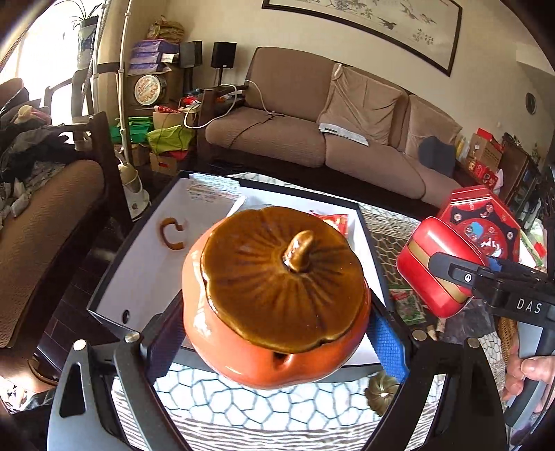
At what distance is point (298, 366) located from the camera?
0.211ft

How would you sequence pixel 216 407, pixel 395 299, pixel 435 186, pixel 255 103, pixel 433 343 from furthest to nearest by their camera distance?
pixel 255 103
pixel 435 186
pixel 395 299
pixel 216 407
pixel 433 343

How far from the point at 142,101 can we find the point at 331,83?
1332 mm

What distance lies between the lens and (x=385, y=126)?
1212 mm

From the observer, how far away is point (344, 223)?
35.2 centimetres

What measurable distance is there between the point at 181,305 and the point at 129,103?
1.78 metres

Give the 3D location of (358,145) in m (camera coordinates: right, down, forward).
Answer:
(0.437, -0.469, 1.029)

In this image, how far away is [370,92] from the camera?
1120 mm

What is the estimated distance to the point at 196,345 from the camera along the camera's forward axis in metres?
0.07

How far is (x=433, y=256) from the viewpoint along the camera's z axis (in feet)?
0.41

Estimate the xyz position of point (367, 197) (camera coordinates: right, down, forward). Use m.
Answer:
(0.493, -0.191, 1.085)

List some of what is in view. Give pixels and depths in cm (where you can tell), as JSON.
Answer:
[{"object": "black-rimmed white tray", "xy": [139, 271], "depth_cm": 24.6}, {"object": "sofa", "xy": [312, 132], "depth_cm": 105.2}, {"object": "orange pumpkin-shaped ceramic pot", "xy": [278, 298], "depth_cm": 7.2}, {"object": "armchair", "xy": [45, 222]}, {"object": "green packet", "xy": [409, 305], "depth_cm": 33.0}]

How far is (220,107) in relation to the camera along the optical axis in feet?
3.20

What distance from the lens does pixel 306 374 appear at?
0.07m

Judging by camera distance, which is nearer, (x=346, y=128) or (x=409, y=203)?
(x=409, y=203)

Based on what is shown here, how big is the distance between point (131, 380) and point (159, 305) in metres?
0.27

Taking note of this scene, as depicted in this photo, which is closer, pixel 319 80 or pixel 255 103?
pixel 319 80

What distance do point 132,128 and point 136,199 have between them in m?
0.61
